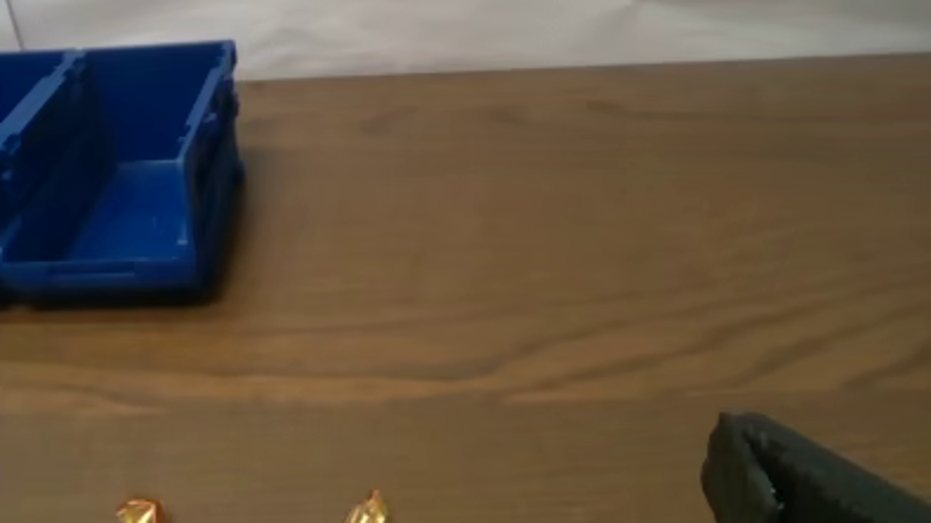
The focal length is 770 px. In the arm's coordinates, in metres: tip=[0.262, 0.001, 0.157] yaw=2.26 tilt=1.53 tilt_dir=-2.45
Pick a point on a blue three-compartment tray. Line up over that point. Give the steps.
Blue three-compartment tray: at (27, 173)
Where the gripper would land: below the image
Error right in the image ≈ -0.173 m
Error up in the image ≈ 0.250 m
Image right, in the arm's axes = (cos(yaw), sin(yaw)) = (cos(2.26), sin(2.26)) = (-0.636, 0.772)
Image up, in the arm's axes = (-sin(yaw), cos(yaw)) = (-0.772, -0.636)
Move = error right · image right + error up · image up = -0.173 · (-0.636, 0.772) + 0.250 · (-0.772, -0.636) = (-0.083, -0.293) m
Goal = tip + move = (0.262, 0.001) + (-0.083, -0.293) = (0.179, -0.292) m
Length of the move = √((-0.083)² + (-0.293)²) = 0.305 m
Already lined up (within 0.02 m)? 0.305 ≥ 0.02, so no
